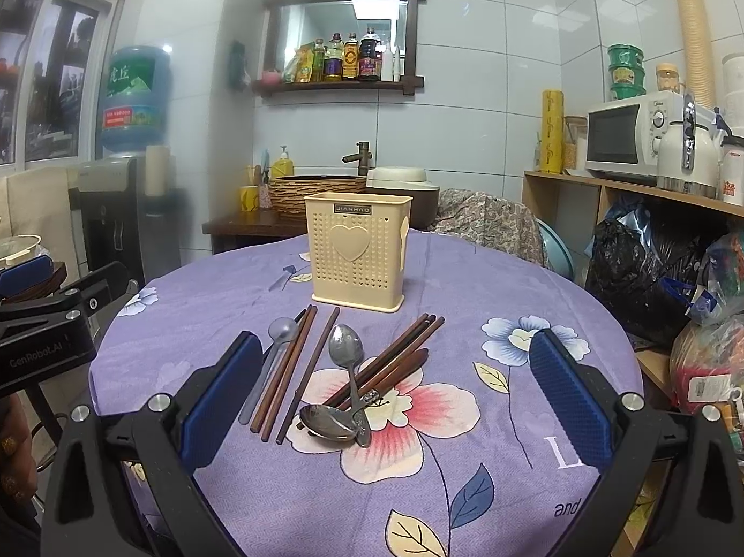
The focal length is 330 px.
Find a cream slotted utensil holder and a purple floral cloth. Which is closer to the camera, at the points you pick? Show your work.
Cream slotted utensil holder: pixel (358, 234), depth ≈ 43.2 cm
Purple floral cloth: pixel (468, 482), depth ≈ 18.0 cm
Comparison: 18.0 < 43.2
Closer: purple floral cloth
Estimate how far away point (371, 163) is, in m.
1.449
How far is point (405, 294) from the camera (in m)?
0.511
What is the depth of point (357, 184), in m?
1.108
